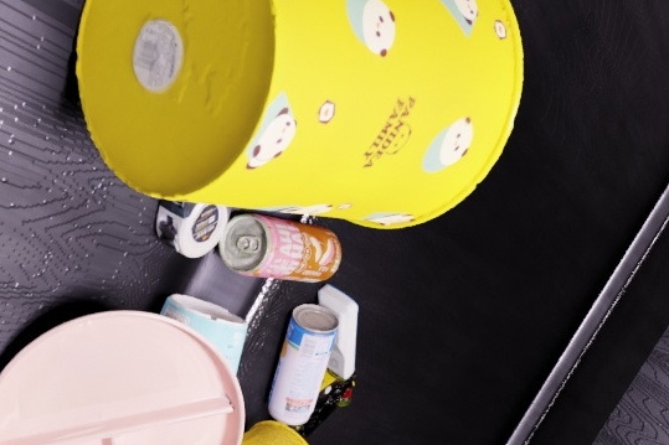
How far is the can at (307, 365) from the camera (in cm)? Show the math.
Edge pixels: (318, 304), (285, 425)
Actual size ≈ 14.0 cm
Size in the image = sqrt((318 - 285)^2 + (425 - 304)^2) = 125 px
Focal length ≈ 1140 px
Distance from the camera = focal length * actual size / size in the image = 1140 * 14.0 / 125 = 127.7 cm
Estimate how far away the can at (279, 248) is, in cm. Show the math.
Edge pixels: (219, 242), (341, 261)
Actual size ≈ 12.0 cm
Size in the image = sqrt((341 - 219)^2 + (261 - 242)^2) = 123 px
Distance from the camera = focal length * actual size / size in the image = 1140 * 12.0 / 123 = 111.2 cm
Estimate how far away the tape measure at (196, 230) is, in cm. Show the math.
Edge pixels: (154, 222), (228, 222)
Actual size ≈ 6.3 cm
Size in the image = 228 - 154 = 74 px
Distance from the camera = focal length * actual size / size in the image = 1140 * 6.3 / 74 = 97.1 cm
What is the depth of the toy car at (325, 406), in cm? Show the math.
Edge pixels: (344, 378), (303, 438)
Actual size ≈ 8.8 cm
Size in the image = sqrt((344 - 303)^2 + (438 - 378)^2) = 73 px
Distance from the camera = focal length * actual size / size in the image = 1140 * 8.8 / 73 = 137.4 cm
